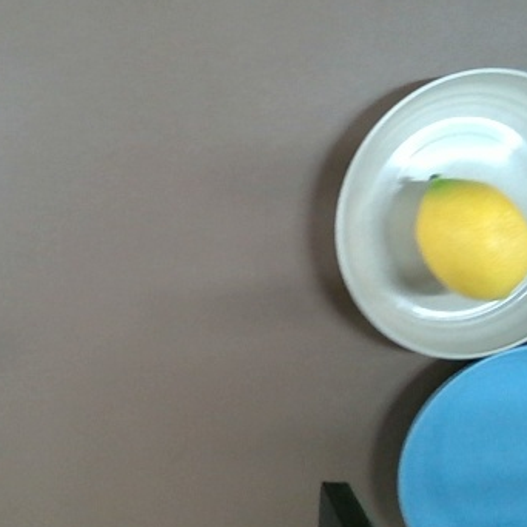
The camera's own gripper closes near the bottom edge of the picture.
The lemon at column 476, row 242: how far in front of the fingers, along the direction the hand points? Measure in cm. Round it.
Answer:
Still 21cm.
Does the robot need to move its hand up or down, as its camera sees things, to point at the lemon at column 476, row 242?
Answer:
Shift up.
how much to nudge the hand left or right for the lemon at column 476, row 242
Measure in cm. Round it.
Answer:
For the lemon at column 476, row 242: 19cm to the right.
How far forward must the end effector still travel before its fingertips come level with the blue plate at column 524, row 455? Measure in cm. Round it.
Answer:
I'd say 30cm.
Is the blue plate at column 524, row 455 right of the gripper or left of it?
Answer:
I'd say right.
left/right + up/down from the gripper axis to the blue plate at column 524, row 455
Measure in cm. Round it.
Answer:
It's 28cm to the right and 10cm down in the gripper's frame.
